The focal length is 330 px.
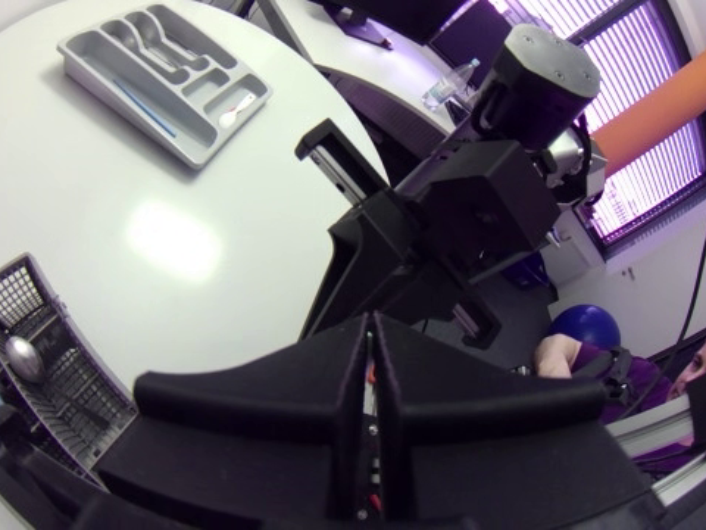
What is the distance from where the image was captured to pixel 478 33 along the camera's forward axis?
126.3 cm

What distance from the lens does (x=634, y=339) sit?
213.2 centimetres

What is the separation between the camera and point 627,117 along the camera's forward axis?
148.8 cm

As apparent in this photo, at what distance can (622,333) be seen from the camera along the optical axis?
7.433ft

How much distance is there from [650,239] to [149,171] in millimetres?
3778

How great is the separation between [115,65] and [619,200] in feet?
11.90

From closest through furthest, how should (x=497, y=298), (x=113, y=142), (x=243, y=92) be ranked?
(x=113, y=142) → (x=243, y=92) → (x=497, y=298)

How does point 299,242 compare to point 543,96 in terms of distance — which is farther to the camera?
point 299,242

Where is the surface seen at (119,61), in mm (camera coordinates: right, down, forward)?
(-397, -326, 375)

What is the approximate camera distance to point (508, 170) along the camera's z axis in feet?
0.39

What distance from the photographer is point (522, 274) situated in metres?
2.60

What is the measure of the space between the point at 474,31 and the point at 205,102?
1451mm

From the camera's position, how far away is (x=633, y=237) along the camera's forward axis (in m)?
2.55

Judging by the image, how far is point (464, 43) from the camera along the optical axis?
1.32 meters

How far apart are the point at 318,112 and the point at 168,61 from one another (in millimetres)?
366

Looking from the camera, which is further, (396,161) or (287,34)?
(396,161)

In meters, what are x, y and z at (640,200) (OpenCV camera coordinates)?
(2.818, -0.570, 2.327)

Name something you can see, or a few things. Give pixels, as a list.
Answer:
- grey drawer organizer (165, 71)
